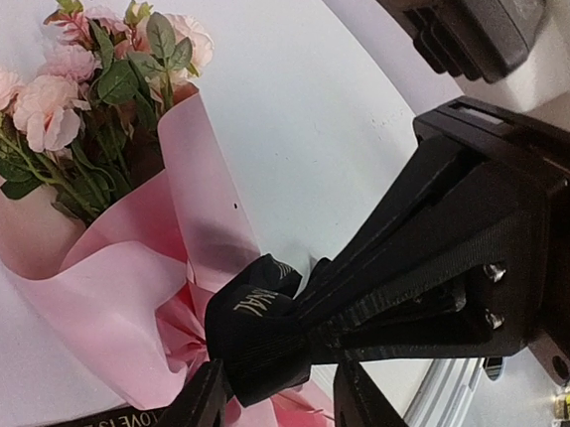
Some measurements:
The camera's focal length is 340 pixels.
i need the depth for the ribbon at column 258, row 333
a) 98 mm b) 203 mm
a
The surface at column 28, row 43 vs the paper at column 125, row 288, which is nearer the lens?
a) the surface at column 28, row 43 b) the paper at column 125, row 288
b
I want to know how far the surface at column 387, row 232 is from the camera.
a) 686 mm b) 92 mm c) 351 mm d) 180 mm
b
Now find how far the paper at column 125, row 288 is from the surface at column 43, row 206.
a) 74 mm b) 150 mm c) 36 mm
b
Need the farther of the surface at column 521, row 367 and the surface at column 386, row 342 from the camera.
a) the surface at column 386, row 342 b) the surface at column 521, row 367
b
